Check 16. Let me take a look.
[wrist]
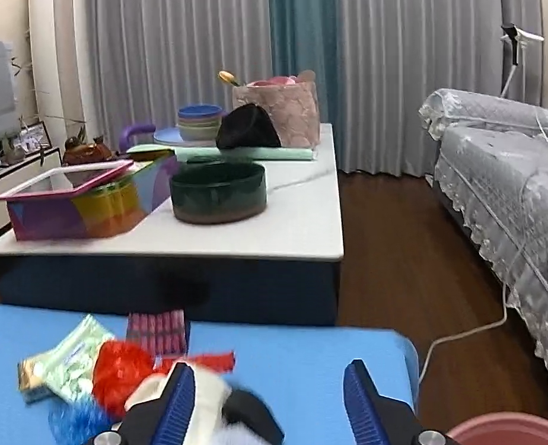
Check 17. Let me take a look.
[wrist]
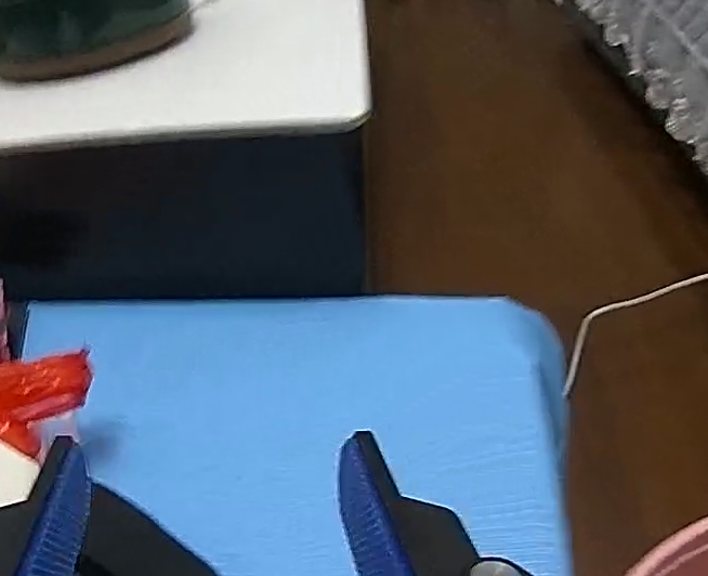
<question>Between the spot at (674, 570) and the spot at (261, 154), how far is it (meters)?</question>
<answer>~0.27 m.</answer>
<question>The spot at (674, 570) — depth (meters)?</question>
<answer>~0.27 m.</answer>
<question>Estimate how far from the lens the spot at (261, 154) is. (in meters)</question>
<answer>~0.30 m.</answer>
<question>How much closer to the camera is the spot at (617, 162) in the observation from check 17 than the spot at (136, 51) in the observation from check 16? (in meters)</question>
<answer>0.99 m.</answer>
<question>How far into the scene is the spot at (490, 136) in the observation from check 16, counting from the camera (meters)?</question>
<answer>~1.31 m.</answer>
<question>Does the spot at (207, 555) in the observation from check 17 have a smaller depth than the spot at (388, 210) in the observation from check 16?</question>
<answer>Yes.</answer>
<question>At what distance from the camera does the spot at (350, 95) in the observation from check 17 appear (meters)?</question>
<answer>~0.31 m.</answer>
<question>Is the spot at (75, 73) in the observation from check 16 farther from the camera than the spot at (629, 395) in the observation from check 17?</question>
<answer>Yes.</answer>
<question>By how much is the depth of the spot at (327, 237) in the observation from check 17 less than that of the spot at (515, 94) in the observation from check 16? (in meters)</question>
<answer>1.46 m.</answer>
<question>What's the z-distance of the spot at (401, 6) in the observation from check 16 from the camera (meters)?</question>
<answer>~1.80 m.</answer>
